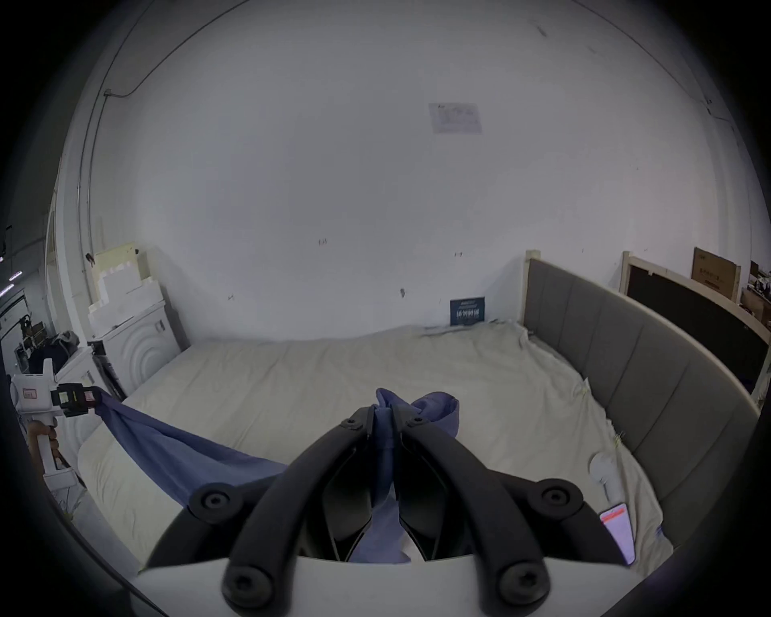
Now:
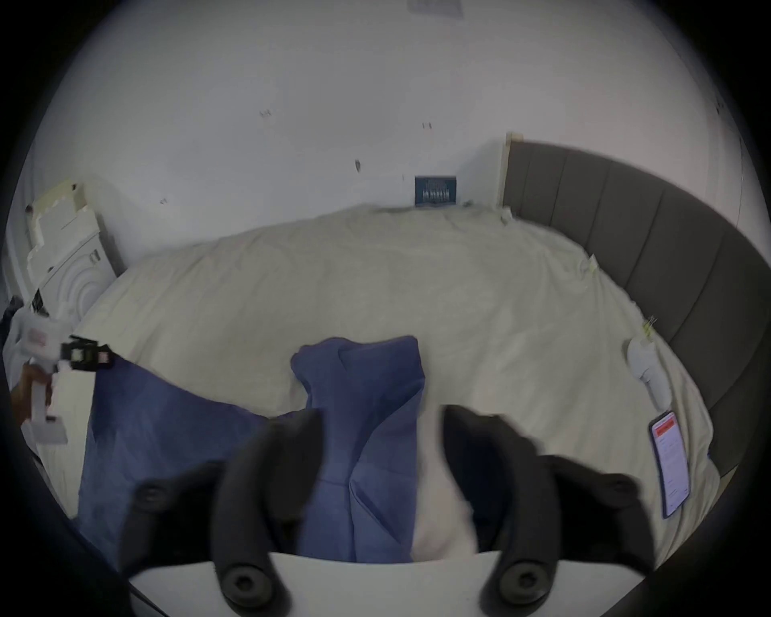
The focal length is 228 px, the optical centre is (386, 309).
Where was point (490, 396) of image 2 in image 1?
hidden
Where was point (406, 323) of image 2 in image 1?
hidden
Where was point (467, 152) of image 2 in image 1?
[493, 273]
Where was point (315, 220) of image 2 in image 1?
[369, 341]
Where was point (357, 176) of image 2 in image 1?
[401, 301]
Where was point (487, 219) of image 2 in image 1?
[507, 343]
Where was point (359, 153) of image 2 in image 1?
[404, 282]
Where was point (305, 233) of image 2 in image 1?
[363, 358]
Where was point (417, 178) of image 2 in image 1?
[452, 301]
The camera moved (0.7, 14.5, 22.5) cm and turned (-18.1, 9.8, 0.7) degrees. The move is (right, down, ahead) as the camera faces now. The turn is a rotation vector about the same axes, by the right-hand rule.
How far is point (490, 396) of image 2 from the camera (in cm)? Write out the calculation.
Same point in image 1: hidden, so can't triangulate
Depth by eye ≈ 22.9 cm
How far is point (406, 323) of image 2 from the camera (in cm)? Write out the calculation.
Same point in image 1: hidden, so can't triangulate
Depth by eye ≈ 32.3 cm
